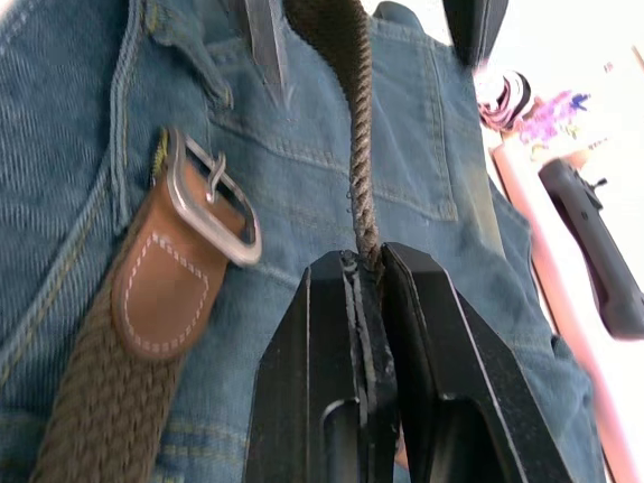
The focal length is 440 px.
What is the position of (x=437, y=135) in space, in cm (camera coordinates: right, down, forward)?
(8.9, -8.2, 33.7)

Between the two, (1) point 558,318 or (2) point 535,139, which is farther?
(2) point 535,139

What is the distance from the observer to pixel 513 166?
1.578 ft

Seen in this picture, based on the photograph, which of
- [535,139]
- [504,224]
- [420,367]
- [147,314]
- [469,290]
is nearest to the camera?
[420,367]

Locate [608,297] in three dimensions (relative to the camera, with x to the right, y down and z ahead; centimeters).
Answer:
(28.3, 5.5, 42.5)

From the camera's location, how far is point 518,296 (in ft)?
0.97

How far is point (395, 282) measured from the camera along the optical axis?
0.08 m

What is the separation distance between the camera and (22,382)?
96 mm

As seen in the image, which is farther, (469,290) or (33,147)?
(469,290)

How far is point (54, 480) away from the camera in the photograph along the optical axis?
3.48 inches

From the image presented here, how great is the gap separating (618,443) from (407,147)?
1.037ft

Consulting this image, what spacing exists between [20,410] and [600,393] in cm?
44.0

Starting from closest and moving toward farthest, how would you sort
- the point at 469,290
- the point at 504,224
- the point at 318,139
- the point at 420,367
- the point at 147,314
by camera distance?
the point at 420,367 < the point at 147,314 < the point at 318,139 < the point at 469,290 < the point at 504,224

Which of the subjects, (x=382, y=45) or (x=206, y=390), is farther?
(x=382, y=45)

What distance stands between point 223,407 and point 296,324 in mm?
80

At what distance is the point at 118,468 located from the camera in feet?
0.32

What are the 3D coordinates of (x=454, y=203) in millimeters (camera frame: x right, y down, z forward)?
(97, -28, 321)

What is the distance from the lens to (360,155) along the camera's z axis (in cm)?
9.8

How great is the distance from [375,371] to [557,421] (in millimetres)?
244

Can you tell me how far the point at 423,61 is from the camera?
0.35 metres

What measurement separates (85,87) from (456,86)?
307 mm

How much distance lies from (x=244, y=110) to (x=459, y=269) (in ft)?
0.57

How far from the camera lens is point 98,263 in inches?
4.45
